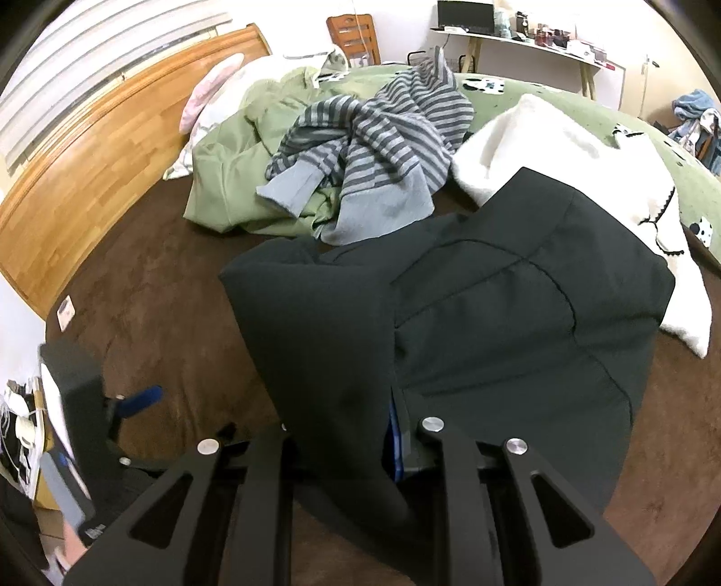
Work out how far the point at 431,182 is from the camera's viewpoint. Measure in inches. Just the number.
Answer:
15.2
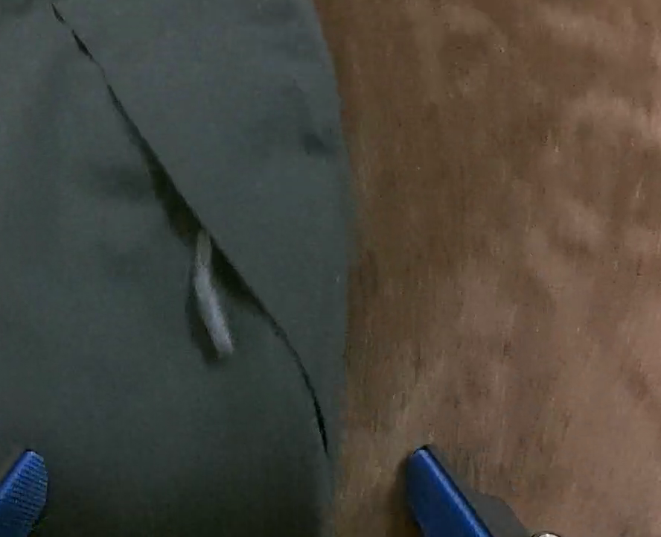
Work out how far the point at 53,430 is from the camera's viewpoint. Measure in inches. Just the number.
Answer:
3.7
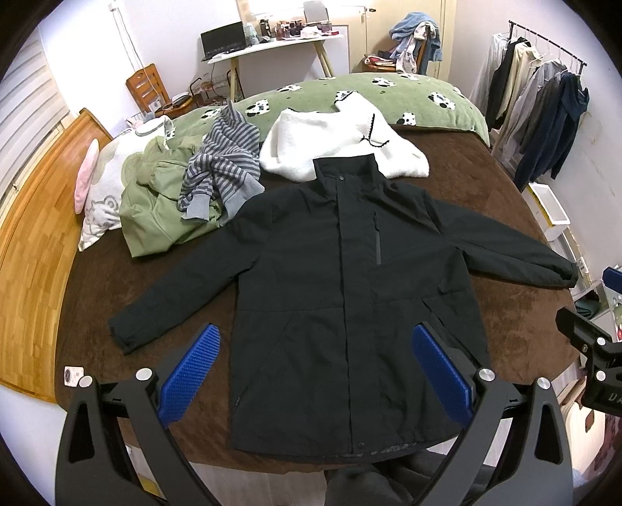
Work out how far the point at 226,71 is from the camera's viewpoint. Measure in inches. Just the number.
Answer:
55.4
